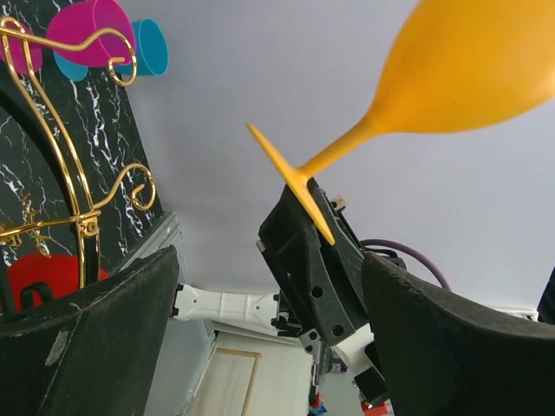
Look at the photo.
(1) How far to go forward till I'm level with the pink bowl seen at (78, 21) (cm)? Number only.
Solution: 37.2
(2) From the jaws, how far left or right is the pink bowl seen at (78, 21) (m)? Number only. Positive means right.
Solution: -0.245
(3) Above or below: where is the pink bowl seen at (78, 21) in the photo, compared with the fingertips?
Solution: above
